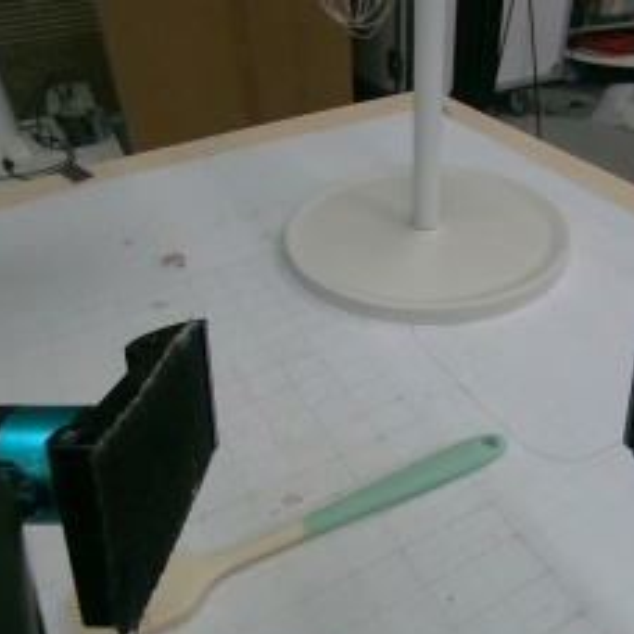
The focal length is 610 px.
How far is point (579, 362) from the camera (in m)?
0.343
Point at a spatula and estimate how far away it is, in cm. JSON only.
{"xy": [193, 574], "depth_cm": 24.7}
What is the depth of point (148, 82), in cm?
175.5
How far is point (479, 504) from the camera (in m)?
0.274
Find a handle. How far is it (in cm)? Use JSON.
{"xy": [462, 457], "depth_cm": 28.8}
